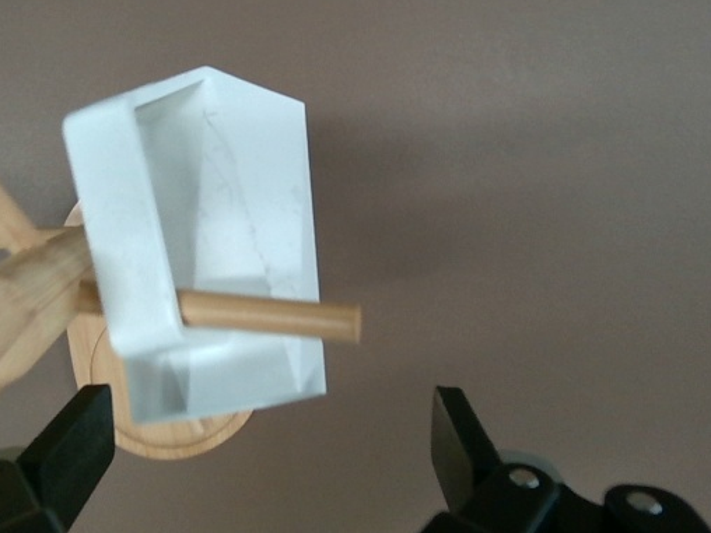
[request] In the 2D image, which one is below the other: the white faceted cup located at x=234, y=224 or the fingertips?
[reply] The fingertips.
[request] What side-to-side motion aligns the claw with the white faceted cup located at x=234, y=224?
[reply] Left: 0.011 m.
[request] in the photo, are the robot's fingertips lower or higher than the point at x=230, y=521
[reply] Higher.
